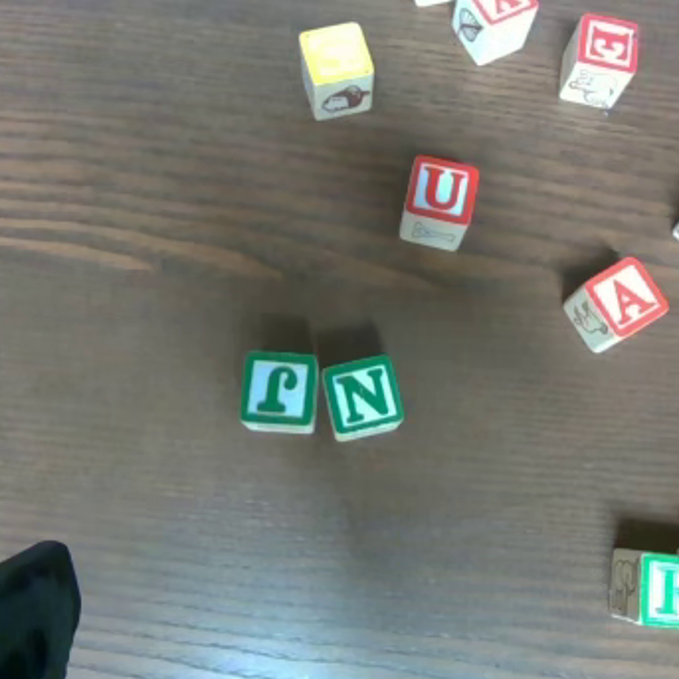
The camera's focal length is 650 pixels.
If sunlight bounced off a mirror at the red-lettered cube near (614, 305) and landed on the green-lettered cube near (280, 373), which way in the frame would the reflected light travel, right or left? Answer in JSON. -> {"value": "left"}
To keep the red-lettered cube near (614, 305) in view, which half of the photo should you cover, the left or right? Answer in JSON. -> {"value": "left"}
